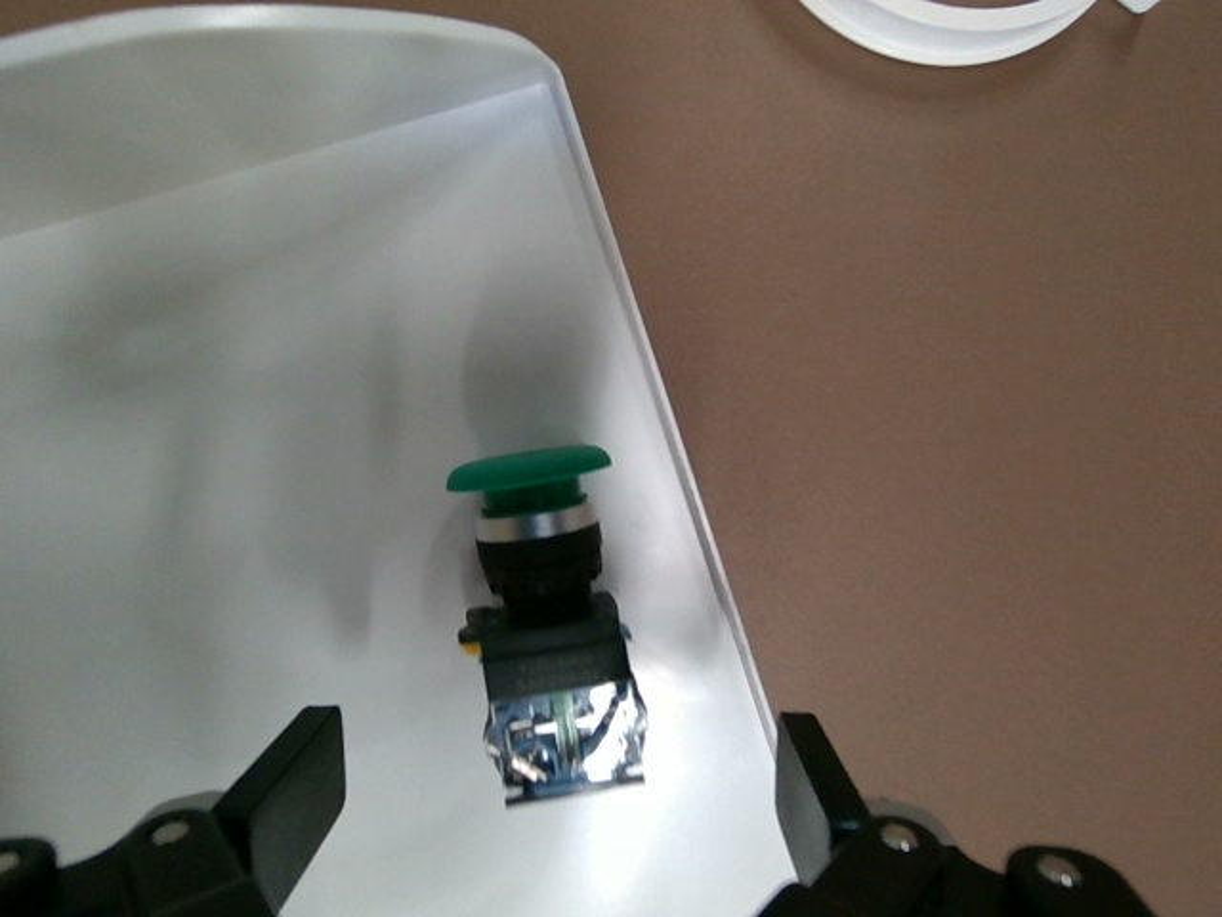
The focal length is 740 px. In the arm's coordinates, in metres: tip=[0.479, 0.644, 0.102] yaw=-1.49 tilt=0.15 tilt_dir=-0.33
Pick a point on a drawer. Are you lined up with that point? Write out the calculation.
Drawer: at (231, 383)
Where the gripper would land: (567, 723)
Offset right in the image ≈ -0.088 m
Offset up in the image ≈ 0.082 m
Image right, in the arm's axes = (cos(yaw), sin(yaw)) = (cos(-1.49), sin(-1.49)) = (0.081, -0.997)
Image up, in the arm's axes = (-sin(yaw), cos(yaw)) = (0.997, 0.081)
Move = offset right · image right + offset up · image up = -0.088 · (0.081, -0.997) + 0.082 · (0.997, 0.081) = (0.075, 0.094) m
New position = tip + move = (0.479, 0.644) + (0.075, 0.094) = (0.554, 0.738) m
Distance to move = √(0.075² + 0.094²) = 0.120 m
Lined up (within 0.02 m)? 0.120 ≥ 0.02, so no
